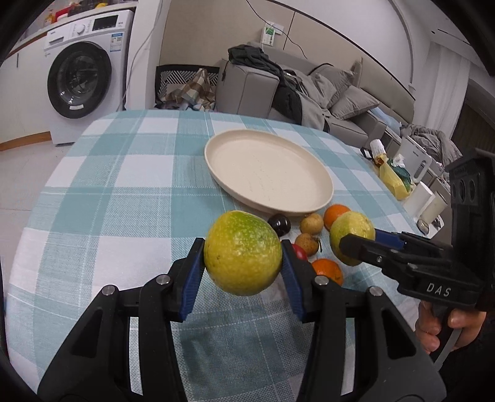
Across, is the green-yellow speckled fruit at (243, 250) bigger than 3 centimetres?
yes
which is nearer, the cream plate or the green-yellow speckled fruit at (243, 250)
the green-yellow speckled fruit
